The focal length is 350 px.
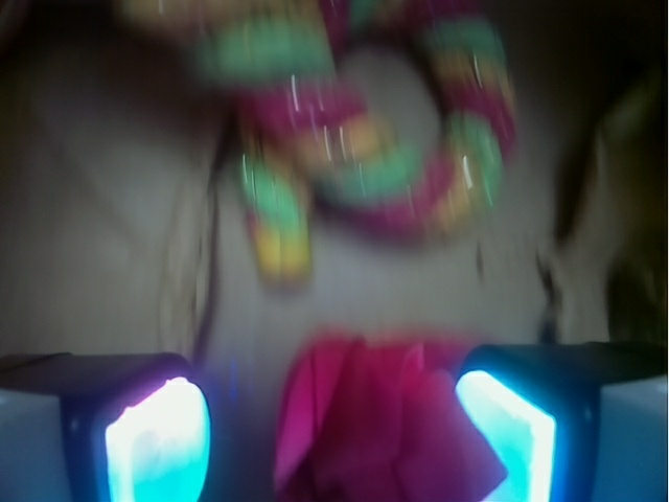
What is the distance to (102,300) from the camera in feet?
0.237

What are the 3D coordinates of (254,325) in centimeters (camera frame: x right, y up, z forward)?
(-1.5, -1.6, 8.1)

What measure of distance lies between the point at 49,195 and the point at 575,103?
6.03 inches

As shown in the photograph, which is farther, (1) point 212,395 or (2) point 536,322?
(2) point 536,322

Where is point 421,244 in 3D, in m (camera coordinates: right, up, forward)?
(0.027, 0.003, 0.091)

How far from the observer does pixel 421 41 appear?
0.085 m

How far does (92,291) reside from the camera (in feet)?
0.234

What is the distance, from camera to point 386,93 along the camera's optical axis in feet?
0.276

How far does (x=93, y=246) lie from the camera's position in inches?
2.81

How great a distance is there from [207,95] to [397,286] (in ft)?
0.211

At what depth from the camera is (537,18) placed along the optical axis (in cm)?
10.6

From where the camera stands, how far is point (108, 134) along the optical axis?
0.072 metres

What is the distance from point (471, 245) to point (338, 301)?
0.041 metres

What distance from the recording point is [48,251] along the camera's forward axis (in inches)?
2.72

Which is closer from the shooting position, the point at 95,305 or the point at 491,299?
the point at 95,305

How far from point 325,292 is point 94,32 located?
8.0 cm

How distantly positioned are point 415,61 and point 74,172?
8.5 centimetres

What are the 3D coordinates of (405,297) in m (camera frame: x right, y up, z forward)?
(0.022, -0.011, 0.089)

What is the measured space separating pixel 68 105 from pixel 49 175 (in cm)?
1.6

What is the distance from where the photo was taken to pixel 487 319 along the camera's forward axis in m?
0.093
